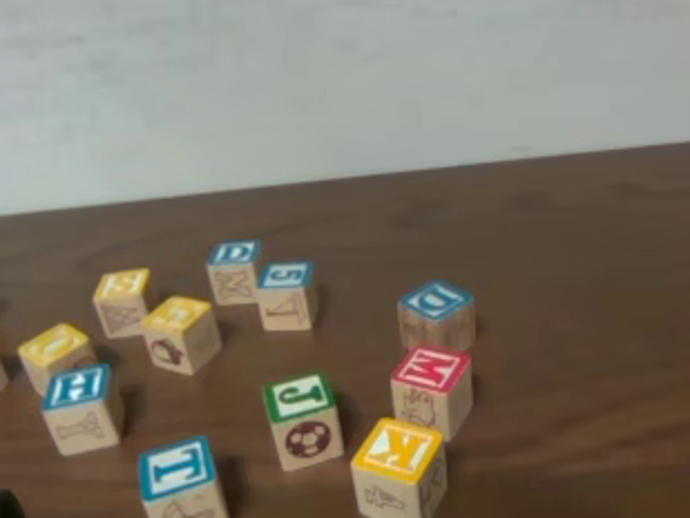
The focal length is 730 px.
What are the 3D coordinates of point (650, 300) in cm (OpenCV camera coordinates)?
(17.9, 2.4, 41.3)

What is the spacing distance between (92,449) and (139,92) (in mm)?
329

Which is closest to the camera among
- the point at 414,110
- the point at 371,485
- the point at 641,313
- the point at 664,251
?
the point at 371,485

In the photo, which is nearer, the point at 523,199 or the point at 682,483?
the point at 682,483

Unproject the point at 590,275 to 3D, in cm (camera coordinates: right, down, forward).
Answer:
(15.3, 1.0, 44.3)

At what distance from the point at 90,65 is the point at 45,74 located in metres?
0.038

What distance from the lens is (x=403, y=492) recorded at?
0.936 feet

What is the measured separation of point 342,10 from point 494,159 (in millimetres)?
175

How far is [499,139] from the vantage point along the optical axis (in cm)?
60.6

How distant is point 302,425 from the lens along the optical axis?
0.326 meters

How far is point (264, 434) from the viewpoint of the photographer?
1.183 ft

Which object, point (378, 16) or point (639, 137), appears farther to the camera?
point (639, 137)

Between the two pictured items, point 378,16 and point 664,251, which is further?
point 378,16

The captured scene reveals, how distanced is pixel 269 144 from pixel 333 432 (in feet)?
1.110

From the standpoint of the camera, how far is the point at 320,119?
605 millimetres

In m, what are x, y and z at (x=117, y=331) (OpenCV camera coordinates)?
(-0.139, 0.045, 0.452)

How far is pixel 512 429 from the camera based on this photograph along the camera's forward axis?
0.339 meters

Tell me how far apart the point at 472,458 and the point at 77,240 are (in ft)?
1.290

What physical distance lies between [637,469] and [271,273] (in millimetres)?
231

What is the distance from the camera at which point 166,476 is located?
302 mm

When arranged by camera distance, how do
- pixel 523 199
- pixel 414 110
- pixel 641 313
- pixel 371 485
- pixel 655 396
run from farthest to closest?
pixel 414 110
pixel 523 199
pixel 641 313
pixel 655 396
pixel 371 485

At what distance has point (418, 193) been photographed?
0.581 meters

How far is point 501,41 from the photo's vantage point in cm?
56.7
